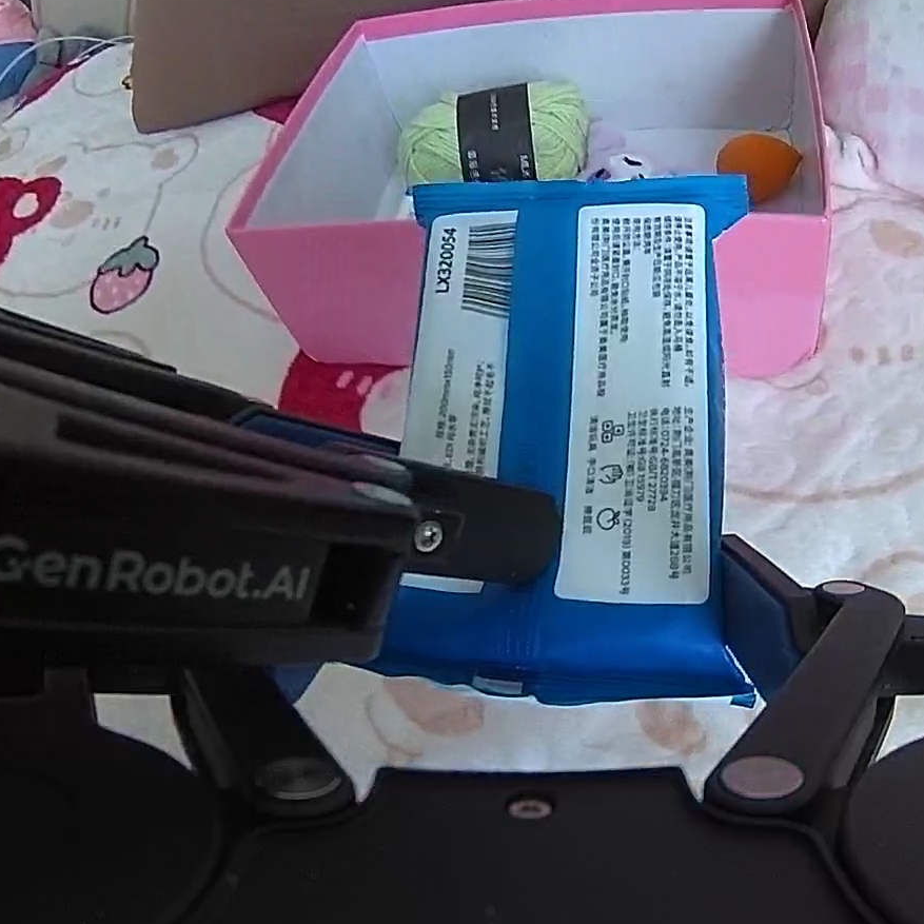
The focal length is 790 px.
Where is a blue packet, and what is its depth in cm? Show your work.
Position in the image: (537, 272)
Edges: (404, 440), (723, 439)
Apparent span = sqrt((723 - 404)^2 + (440 - 439)^2) = 319 px
Real span: about 6.1 cm
Distance = focal length * real span / apparent span = 790 * 6.1 / 319 = 15.1 cm
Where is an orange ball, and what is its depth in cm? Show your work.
Position in the image: (766, 158)
Edges: (732, 138), (786, 187)
Apparent span = sqrt((786 - 732)^2 + (187 - 138)^2) = 73 px
Real span: about 4.2 cm
Distance = focal length * real span / apparent span = 790 * 4.2 / 73 = 45.5 cm
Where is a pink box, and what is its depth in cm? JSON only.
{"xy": [679, 67], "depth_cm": 46.0}
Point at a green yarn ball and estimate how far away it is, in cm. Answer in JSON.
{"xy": [555, 105], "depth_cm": 43.8}
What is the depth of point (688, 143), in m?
0.49
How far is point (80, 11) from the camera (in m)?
0.93
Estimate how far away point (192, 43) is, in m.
0.60
